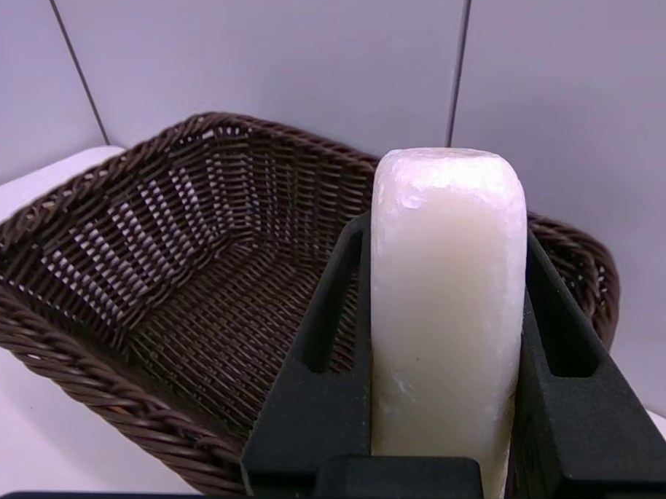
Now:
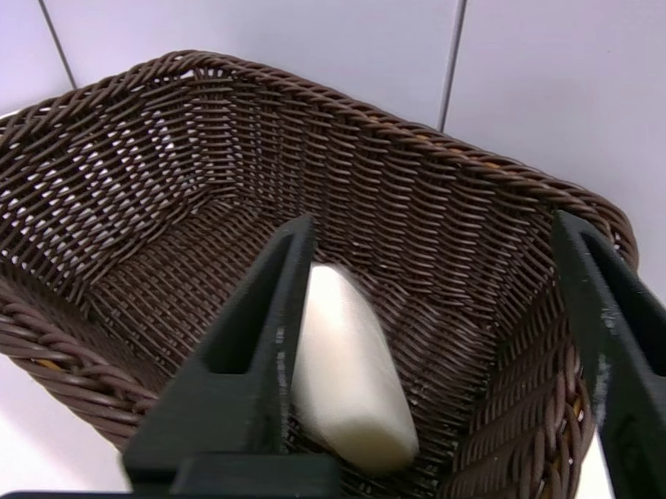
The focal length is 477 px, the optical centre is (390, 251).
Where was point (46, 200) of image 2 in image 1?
[91, 257]
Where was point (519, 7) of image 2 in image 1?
[502, 74]
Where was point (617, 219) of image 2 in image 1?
[601, 253]
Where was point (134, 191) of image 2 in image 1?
[164, 242]
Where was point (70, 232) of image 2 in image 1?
[110, 284]
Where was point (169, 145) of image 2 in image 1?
[193, 198]
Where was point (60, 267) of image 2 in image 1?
[103, 316]
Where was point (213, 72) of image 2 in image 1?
[231, 130]
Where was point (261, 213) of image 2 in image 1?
[278, 254]
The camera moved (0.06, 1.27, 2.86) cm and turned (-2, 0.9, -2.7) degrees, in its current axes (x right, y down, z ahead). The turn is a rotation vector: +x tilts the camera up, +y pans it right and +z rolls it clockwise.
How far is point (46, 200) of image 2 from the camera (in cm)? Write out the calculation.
In image 1: (91, 257)
Lens distortion: small
Corrected for the turn = (91, 257) rotated by (2, -0.9, 2.7) degrees = (81, 226)
Parallax in x = 81 - 46 = 35 px
Pixels from centre = 81 - 390 = -309 px
Depth = (focal length * move right - pixels from centre * move ahead) / parallax = (477 * 0.06 - (-309) * 2.86) / 35 = (28.62 - (-883.74)) / 35 = 912.36 / 35 = 26.1 cm
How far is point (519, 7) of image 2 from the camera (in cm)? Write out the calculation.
In image 1: (502, 74)
Lens distortion: small
Corrected for the turn = (502, 74) rotated by (2, -0.9, 2.7) degrees = (504, 61)
Parallax in y = 61 - 7 = 54 px
Pixels from centre = 61 - 251 = -190 px
Depth = (focal length * move down - pixels from centre * move ahead) / parallax = (477 * 1.27 - (-190) * 2.86) / 54 = (605.79 - (-543.4)) / 54 = 1149.19 / 54 = 21.3 cm
